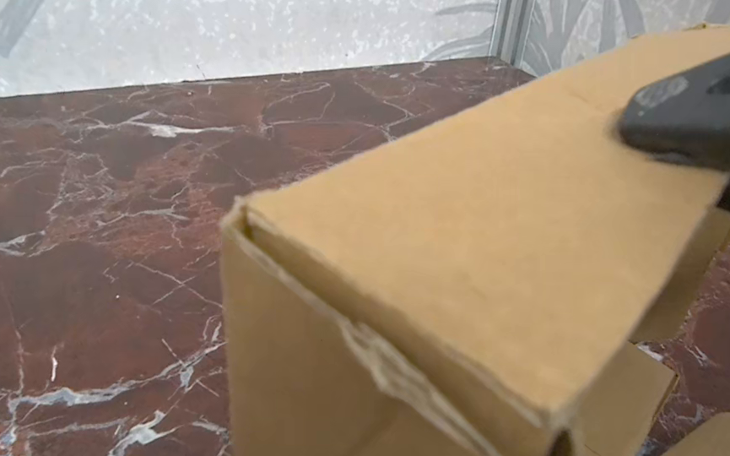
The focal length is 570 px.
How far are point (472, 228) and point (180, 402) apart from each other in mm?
201

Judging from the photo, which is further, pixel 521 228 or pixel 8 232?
pixel 8 232

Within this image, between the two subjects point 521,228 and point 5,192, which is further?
point 5,192

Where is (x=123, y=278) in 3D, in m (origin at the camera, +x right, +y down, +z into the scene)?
(-0.127, 0.025, 0.305)

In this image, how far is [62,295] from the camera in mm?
291

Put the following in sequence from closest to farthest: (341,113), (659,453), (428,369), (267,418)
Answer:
(428,369)
(267,418)
(659,453)
(341,113)

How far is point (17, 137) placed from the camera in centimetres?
42.3

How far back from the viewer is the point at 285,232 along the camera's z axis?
0.075 meters

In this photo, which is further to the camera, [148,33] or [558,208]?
[148,33]

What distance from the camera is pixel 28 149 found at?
409 millimetres

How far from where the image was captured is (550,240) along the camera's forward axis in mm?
77

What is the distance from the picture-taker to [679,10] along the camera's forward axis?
569 mm

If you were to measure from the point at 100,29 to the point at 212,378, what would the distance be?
0.398 m

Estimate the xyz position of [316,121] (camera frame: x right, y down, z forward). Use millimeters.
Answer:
(-41, -87, 499)

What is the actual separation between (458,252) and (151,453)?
193 millimetres

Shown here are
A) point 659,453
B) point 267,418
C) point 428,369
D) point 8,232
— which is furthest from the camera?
point 8,232

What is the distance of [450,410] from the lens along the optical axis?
60mm

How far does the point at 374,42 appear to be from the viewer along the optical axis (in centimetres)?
67.4

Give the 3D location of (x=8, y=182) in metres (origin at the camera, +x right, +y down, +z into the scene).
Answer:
(-0.227, -0.027, 0.371)

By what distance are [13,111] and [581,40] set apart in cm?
59.4

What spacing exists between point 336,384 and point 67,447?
197 mm

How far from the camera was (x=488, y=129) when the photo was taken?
10.5 cm

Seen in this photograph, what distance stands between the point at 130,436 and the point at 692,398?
25.3cm
